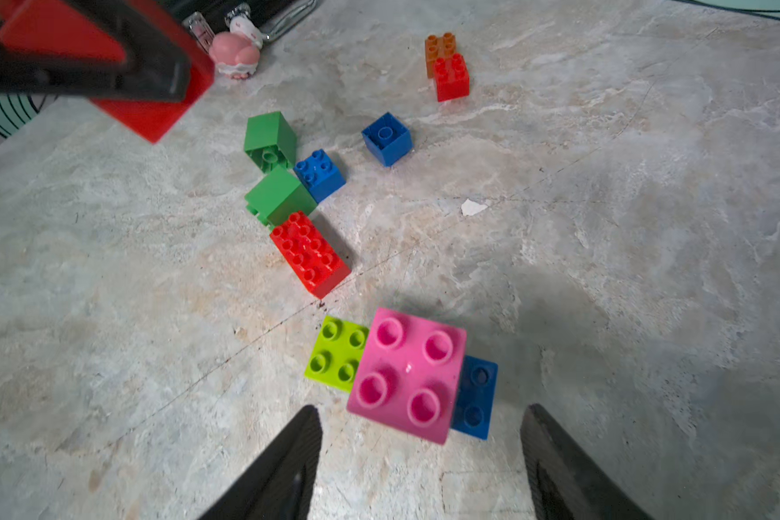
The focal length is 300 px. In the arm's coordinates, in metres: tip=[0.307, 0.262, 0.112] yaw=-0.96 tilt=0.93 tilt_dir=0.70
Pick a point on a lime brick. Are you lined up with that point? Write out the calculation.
Lime brick: pixel (336, 353)
Spot straight below the gripper: (418, 421)
Offset right in the picture ~ -0.050 m
Offset up in the picture ~ 0.029 m
Picture right, in the arm's axes = (cos(yaw), sin(yaw)) = (cos(-0.96), sin(-0.96)) = (0.574, -0.819)
Picture up, in the arm's axes = (-sin(yaw), cos(yaw)) = (0.819, 0.574)
Move = offset right * picture right + offset up * picture up = -0.050 * (0.574, -0.819) + 0.029 * (0.819, 0.574) = (-0.005, 0.058) m
Target = tip + move = (0.307, 0.262) + (-0.005, 0.058) = (0.302, 0.320) m
Distance to move = sqrt((-0.005)**2 + 0.058**2) = 0.058 m
Lined up (within 0.02 m)? 0.058 >= 0.02, so no
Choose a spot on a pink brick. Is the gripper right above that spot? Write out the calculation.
Pink brick: pixel (409, 371)
Spot straight below the gripper: (418, 421)
Offset right in the picture ~ -0.003 m
Offset up in the picture ~ 0.015 m
Picture right, in the arm's axes = (cos(yaw), sin(yaw)) = (cos(-0.96), sin(-0.96)) = (0.574, -0.819)
Picture up, in the arm's axes = (-sin(yaw), cos(yaw)) = (0.819, 0.574)
Move = offset right * picture right + offset up * picture up = -0.003 * (0.574, -0.819) + 0.015 * (0.819, 0.574) = (0.011, 0.011) m
Target = tip + move = (0.307, 0.262) + (0.011, 0.011) = (0.318, 0.273) m
Distance to move = sqrt(0.011**2 + 0.011**2) = 0.016 m
Lined up (within 0.02 m)? 0.016 < 0.02, so yes
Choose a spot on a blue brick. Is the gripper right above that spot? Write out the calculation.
Blue brick: pixel (475, 399)
Spot straight below the gripper: (418, 421)
Offset right in the picture ~ 0.024 m
Offset up in the picture ~ 0.009 m
Picture right, in the arm's axes = (cos(yaw), sin(yaw)) = (cos(-0.96), sin(-0.96)) = (0.574, -0.819)
Picture up, in the arm's axes = (-sin(yaw), cos(yaw)) = (0.819, 0.574)
Move = offset right * picture right + offset up * picture up = 0.024 * (0.574, -0.819) + 0.009 * (0.819, 0.574) = (0.021, -0.014) m
Target = tip + move = (0.307, 0.262) + (0.021, -0.014) = (0.328, 0.248) m
Distance to move = sqrt(0.021**2 + (-0.014)**2) = 0.025 m
Lined up (within 0.02 m)? 0.025 >= 0.02, so no
